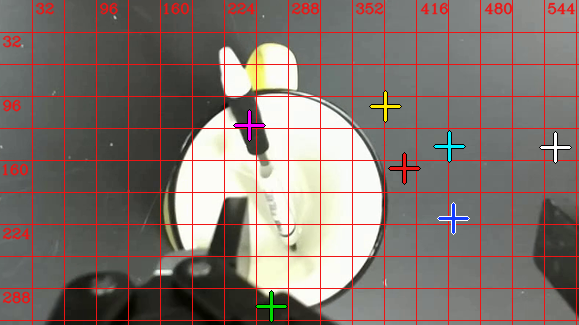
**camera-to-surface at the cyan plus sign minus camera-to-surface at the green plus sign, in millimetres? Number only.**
262

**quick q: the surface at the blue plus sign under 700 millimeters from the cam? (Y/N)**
Y

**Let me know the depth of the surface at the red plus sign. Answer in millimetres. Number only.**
345

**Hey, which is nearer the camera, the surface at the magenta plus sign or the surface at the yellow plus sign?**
surface at the magenta plus sign

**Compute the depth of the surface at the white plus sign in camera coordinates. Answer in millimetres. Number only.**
386

